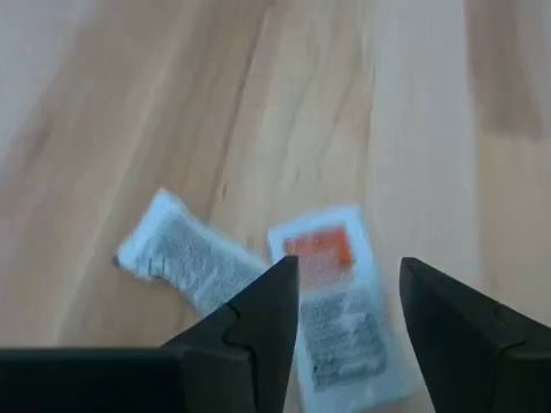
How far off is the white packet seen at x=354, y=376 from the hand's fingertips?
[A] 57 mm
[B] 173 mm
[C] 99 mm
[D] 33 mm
[D]

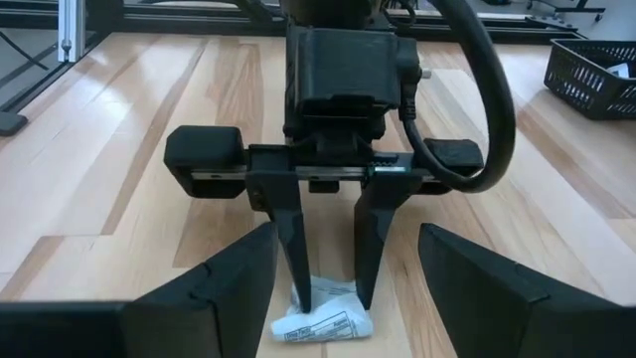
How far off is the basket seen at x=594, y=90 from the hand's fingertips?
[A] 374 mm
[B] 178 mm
[A]

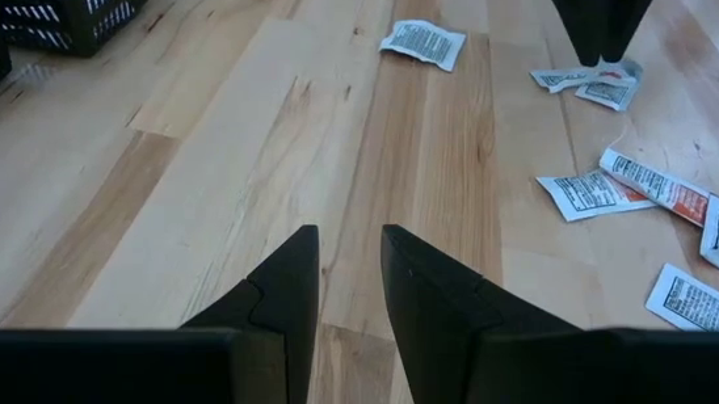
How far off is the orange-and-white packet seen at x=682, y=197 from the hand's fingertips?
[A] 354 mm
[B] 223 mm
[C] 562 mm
[B]

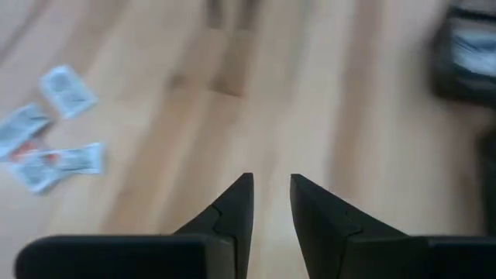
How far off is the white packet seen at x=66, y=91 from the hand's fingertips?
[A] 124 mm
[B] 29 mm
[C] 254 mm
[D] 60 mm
[C]

